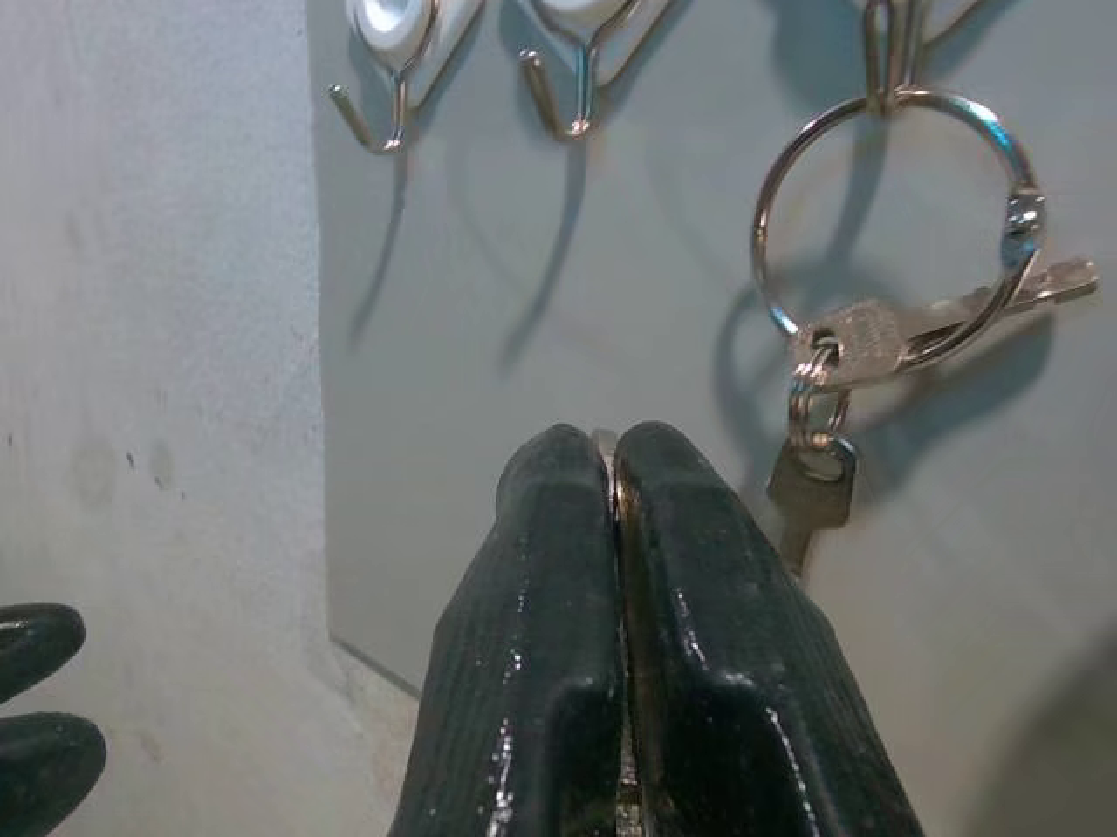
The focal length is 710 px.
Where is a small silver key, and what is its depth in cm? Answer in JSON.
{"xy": [812, 483], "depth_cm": 12.7}
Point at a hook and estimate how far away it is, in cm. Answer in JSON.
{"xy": [533, 68], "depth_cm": 16.7}
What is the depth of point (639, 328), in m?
0.16
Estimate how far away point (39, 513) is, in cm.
55.7
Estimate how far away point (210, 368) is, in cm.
31.6
